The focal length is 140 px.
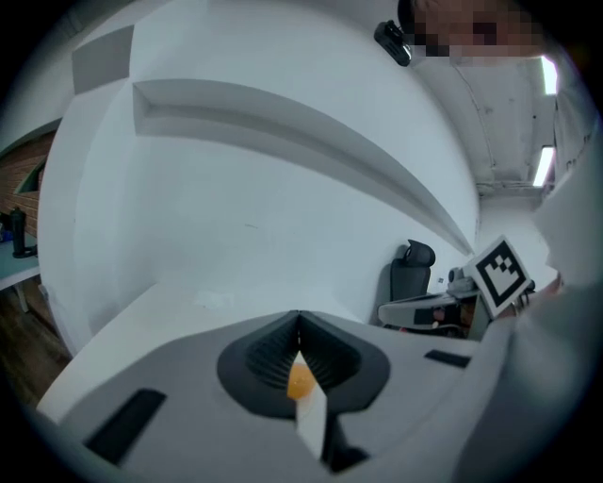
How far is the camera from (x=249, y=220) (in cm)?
49.0

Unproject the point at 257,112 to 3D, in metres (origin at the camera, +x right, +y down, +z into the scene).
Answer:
(-0.159, -0.475, 0.405)

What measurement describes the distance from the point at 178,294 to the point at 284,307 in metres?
0.395

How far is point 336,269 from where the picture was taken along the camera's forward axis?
2.193ft

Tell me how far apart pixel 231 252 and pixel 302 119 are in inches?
21.78

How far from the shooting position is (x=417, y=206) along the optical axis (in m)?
0.879

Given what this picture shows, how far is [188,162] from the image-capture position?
1.252 ft

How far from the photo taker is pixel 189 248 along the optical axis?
42.6 centimetres

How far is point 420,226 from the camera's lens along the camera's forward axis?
93.3cm

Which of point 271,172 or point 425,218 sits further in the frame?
point 425,218

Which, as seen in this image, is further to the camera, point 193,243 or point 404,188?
point 404,188

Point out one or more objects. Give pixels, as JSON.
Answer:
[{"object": "food", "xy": [300, 380]}]

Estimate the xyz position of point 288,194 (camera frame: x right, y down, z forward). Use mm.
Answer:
(-46, -179, 527)

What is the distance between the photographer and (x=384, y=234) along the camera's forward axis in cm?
76.7

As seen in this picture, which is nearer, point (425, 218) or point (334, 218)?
point (334, 218)

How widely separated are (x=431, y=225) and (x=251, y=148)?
4.935 ft

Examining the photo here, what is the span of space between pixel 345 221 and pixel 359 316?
61.6 centimetres

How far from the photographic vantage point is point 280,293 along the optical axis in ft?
1.889
